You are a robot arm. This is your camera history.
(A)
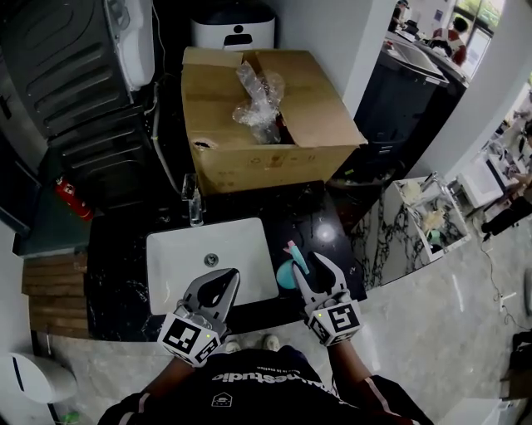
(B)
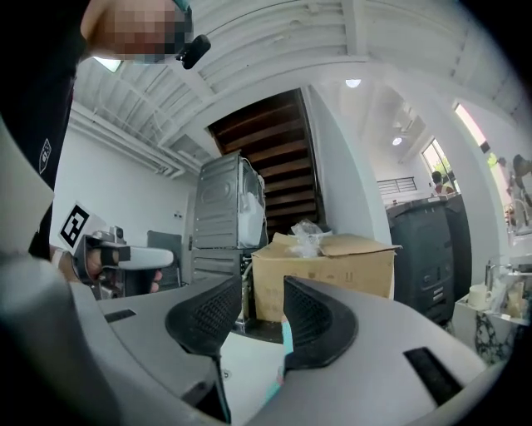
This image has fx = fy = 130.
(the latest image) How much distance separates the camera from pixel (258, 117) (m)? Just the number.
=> 1.357
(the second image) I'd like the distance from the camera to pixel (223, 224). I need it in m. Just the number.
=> 0.897
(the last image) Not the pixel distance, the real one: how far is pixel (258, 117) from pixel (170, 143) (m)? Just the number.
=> 1.356
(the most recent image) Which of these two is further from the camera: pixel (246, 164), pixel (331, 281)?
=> pixel (246, 164)
